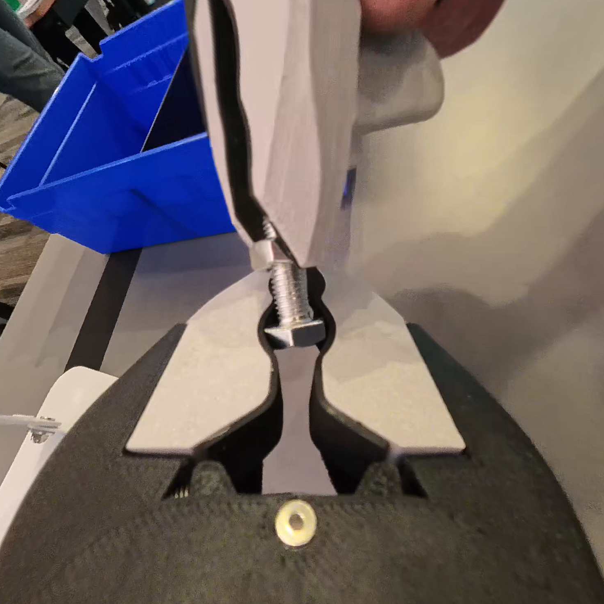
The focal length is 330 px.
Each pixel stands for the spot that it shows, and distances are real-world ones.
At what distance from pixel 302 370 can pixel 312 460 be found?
0.171ft

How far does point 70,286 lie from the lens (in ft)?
1.181

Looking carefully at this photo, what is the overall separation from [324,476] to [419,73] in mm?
185

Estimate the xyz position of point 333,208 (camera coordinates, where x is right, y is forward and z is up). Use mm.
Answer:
(7, 76, 21)

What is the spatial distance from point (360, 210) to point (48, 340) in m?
0.332

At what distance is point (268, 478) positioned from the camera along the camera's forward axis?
195 mm

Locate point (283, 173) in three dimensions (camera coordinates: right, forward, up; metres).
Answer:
(-0.004, 0.071, 0.028)

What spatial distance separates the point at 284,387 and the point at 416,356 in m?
0.143

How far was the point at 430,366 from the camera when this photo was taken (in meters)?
0.081

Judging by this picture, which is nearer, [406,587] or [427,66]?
[406,587]

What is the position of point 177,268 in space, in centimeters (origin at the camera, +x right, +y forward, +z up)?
(-11.5, 30.3, 3.1)

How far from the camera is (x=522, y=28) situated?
0.257 m

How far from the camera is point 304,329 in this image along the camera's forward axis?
0.086 m

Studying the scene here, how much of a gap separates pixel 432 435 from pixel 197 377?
5.2 centimetres

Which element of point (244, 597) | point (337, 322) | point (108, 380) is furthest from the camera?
point (108, 380)

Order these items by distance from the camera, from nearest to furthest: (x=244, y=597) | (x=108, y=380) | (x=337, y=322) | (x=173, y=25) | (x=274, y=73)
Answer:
(x=244, y=597)
(x=274, y=73)
(x=337, y=322)
(x=108, y=380)
(x=173, y=25)

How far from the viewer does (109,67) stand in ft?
1.168

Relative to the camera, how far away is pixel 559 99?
220 mm

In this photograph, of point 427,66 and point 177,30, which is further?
point 177,30

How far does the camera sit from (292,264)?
89mm

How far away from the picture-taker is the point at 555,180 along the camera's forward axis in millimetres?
200

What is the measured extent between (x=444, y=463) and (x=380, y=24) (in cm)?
9.1
